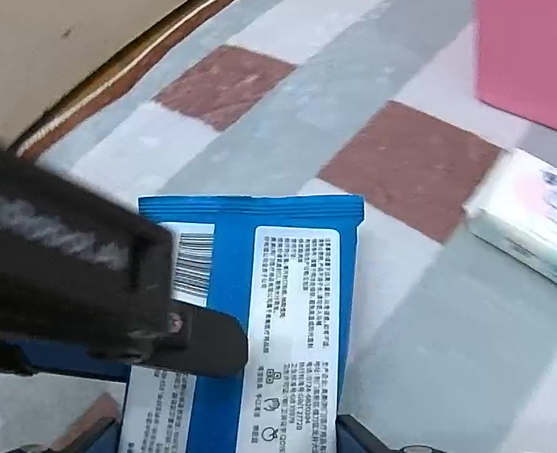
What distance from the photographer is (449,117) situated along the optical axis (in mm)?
254

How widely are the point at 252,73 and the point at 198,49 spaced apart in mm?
55

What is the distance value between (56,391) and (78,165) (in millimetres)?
138

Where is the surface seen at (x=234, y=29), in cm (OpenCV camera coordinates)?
(-2.7, -13.6, 34.3)

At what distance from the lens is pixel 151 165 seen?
0.272 meters

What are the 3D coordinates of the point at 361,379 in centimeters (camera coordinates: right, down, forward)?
(3.0, 5.3, 18.1)

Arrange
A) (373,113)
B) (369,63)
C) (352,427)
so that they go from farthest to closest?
(369,63) > (373,113) > (352,427)

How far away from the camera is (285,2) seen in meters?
0.355

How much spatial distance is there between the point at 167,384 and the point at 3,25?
26.7 cm

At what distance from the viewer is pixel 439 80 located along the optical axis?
27.3 cm

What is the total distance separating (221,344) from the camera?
0.118 metres

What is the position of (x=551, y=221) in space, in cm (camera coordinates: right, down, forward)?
(10.4, -0.5, 18.3)

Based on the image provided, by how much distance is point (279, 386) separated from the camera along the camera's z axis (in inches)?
4.99

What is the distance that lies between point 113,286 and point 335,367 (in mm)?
79

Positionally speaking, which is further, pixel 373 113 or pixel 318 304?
pixel 373 113

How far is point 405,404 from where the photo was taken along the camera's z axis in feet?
0.565

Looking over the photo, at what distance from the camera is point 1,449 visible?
185 millimetres

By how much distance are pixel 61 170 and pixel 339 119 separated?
0.518 ft

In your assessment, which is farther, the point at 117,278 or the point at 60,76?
the point at 60,76

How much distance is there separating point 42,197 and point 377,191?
0.190 metres

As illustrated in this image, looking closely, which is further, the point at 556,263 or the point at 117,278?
the point at 556,263

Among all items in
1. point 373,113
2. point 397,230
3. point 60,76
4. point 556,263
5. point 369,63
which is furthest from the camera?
point 60,76

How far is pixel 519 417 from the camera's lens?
0.528 feet
